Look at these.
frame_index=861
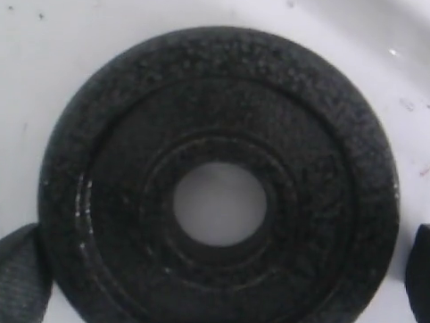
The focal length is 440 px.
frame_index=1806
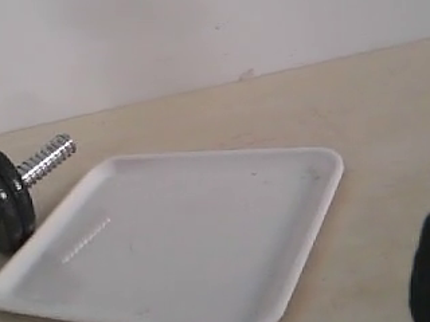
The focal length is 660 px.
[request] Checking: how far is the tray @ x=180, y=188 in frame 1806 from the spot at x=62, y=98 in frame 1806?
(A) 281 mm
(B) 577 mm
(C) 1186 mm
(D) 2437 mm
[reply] A
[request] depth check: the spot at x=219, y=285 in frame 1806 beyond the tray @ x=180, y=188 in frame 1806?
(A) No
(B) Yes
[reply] A
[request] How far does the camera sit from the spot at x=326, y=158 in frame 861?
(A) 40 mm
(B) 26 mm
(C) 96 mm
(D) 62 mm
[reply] C
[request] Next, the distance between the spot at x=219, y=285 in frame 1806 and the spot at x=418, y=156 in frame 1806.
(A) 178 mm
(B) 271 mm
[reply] A
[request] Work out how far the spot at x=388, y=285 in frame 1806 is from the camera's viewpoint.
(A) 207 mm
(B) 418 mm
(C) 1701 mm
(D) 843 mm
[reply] B
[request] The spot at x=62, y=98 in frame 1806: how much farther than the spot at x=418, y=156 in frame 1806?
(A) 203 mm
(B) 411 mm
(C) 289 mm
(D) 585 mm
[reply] C
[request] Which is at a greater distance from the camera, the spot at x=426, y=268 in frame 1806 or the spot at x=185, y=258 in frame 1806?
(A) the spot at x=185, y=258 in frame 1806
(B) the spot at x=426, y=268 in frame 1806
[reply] A
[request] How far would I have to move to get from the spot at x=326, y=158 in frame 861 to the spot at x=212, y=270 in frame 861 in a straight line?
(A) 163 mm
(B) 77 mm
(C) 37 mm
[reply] C
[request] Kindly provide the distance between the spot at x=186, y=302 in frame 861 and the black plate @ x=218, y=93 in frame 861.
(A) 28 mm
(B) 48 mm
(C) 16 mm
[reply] B
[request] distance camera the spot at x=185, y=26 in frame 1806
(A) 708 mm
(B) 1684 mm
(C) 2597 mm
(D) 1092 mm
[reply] A
